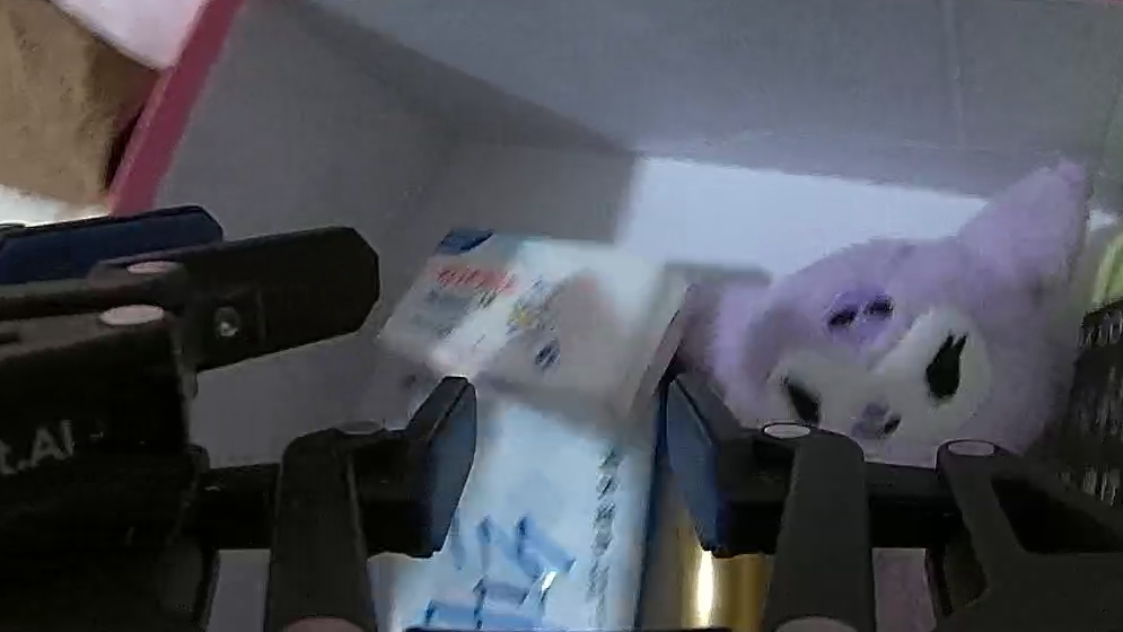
Please determine how far apart the crinkly white tissue pack at (543,318) and the fuzzy purple plush toy at (895,341) are. -> 8.9 cm
How far into the scene is the crinkly white tissue pack at (543,318), counting from the camera? -> 21.0 cm
Judging by the image, how wide do you think the crinkly white tissue pack at (543,318) is? -> 4.0 cm
